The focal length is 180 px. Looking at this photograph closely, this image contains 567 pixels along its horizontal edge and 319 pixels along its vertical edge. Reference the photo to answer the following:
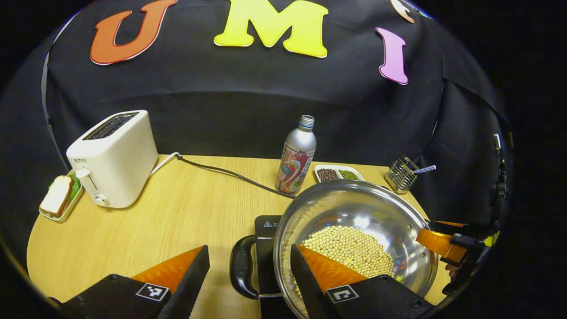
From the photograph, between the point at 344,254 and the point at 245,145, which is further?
the point at 245,145

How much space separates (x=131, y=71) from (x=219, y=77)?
29.9 cm

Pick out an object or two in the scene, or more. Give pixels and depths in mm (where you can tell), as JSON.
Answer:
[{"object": "bottle", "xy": [297, 158], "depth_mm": 341}, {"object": "small tray", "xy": [58, 197]}, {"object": "white toaster", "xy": [111, 158], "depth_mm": 190}, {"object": "steel pot", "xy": [364, 205], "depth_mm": 267}]

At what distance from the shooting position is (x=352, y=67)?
1.702ft

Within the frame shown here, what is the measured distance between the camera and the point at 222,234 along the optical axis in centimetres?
26.6

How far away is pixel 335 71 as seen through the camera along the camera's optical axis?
52.1 cm

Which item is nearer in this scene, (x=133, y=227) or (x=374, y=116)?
(x=133, y=227)

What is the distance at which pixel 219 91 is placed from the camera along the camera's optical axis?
47.7 cm

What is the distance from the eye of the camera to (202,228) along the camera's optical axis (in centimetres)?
26.7

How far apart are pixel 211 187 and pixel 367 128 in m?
0.634

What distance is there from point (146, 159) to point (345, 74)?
2.190 feet

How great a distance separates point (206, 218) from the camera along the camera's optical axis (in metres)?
0.288

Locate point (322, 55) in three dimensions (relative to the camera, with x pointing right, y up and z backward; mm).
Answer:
(143, 393, -485)

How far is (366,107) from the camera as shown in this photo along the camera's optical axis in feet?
2.017

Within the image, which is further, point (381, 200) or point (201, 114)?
point (201, 114)

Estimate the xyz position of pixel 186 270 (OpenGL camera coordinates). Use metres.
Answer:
(-0.063, -0.086, -0.085)

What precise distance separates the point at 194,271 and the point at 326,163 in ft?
1.702

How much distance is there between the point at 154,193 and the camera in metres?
0.302
